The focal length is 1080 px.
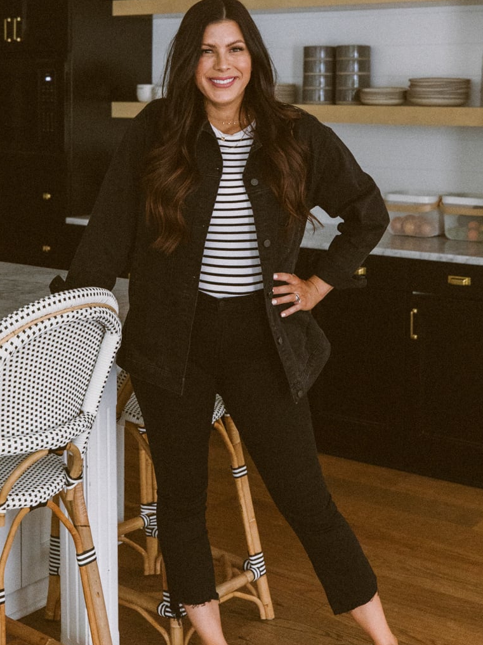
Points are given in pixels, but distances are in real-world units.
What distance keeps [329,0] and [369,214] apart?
2123mm

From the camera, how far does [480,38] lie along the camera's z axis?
4.20 metres

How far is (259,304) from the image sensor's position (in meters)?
2.23

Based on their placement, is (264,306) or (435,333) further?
(435,333)

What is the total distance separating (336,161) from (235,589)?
117 centimetres

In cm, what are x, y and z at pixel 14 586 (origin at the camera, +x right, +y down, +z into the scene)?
(-58, 67, 278)

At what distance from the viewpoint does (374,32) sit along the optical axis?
4451 mm

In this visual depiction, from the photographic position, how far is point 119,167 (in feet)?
7.35

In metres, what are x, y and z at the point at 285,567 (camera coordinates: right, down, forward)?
(0.13, 0.71, 3.20)

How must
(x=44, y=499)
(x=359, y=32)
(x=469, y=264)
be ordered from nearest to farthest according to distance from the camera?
1. (x=44, y=499)
2. (x=469, y=264)
3. (x=359, y=32)

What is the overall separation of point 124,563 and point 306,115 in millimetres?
1545

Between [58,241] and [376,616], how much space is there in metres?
2.87

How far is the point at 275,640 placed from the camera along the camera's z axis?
2763 mm

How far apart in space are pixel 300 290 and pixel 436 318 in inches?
68.5

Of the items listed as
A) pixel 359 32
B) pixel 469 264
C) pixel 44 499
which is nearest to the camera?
pixel 44 499

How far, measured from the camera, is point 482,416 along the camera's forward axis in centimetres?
387

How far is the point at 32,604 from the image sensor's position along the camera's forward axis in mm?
2845

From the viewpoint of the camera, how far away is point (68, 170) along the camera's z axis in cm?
476

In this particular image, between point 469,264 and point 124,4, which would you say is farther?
point 124,4

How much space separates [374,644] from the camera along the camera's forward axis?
8.03 feet

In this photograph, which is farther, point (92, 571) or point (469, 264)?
point (469, 264)

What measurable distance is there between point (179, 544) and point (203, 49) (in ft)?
3.41

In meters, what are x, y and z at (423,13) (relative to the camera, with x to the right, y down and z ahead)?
(0.73, -1.24, 4.32)
